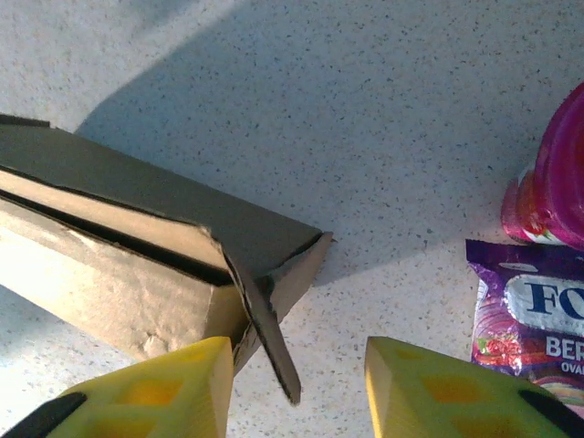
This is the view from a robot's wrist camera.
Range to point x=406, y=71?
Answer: 30.3 cm.
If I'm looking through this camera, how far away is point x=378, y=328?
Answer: 26.9 cm.
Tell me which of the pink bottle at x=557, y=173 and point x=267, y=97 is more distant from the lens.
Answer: Point x=267, y=97.
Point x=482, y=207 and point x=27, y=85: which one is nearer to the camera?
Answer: Point x=482, y=207.
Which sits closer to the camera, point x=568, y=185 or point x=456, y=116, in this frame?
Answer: Point x=568, y=185.
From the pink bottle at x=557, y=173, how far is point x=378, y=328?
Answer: 15.5 cm.
